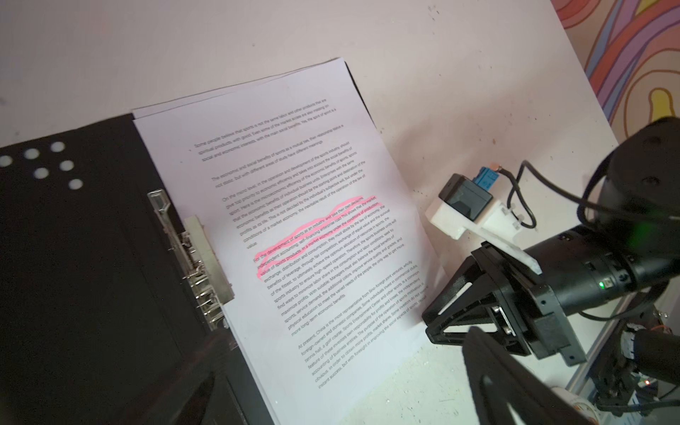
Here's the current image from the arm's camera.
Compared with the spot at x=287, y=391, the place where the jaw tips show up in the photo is higher.
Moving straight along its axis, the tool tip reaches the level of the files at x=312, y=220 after 15 cm.
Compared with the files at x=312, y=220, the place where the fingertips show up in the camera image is lower.
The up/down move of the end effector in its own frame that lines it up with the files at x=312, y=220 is 3 cm down.
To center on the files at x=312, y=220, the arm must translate left.
